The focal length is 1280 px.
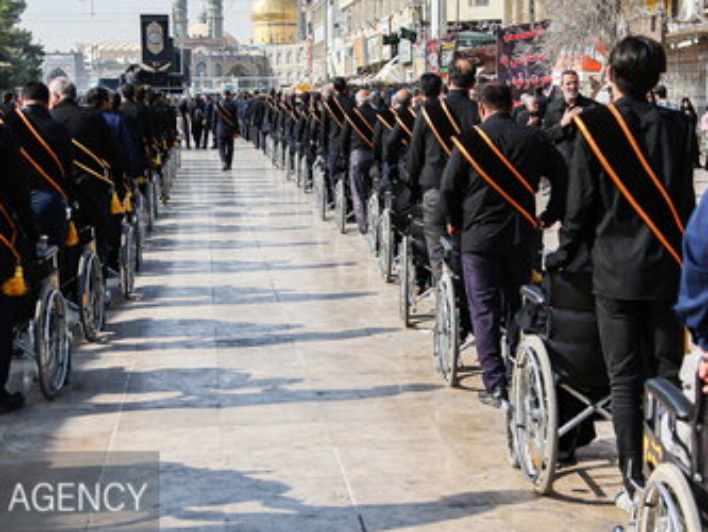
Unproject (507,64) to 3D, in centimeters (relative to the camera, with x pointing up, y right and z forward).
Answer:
(584, 445, 3725)

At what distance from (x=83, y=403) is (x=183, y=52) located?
62.0 meters

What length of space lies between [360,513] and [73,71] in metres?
71.6

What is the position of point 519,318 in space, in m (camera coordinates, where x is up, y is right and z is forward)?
(-0.24, 0.78, 6.04)

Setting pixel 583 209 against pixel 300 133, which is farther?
pixel 300 133

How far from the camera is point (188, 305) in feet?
36.9

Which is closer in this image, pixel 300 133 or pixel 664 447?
pixel 664 447

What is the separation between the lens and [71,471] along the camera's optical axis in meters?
6.17

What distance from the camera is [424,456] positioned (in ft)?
20.9

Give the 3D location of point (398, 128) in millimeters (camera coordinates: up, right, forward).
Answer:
(1222, 398, 11420)

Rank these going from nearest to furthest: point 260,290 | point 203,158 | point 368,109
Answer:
1. point 260,290
2. point 368,109
3. point 203,158

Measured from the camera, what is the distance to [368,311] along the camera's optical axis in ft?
35.5

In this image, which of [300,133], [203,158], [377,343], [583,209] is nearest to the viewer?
[583,209]

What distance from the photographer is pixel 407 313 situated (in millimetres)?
9984

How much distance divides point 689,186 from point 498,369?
7.62 ft

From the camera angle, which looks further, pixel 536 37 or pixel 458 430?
pixel 536 37

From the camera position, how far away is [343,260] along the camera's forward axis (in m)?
14.1

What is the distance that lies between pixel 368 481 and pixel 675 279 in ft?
5.96

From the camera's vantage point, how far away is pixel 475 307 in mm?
7062

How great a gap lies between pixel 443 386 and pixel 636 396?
3001 mm

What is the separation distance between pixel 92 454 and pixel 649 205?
10.2ft

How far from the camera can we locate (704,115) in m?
27.0

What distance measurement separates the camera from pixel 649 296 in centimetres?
490
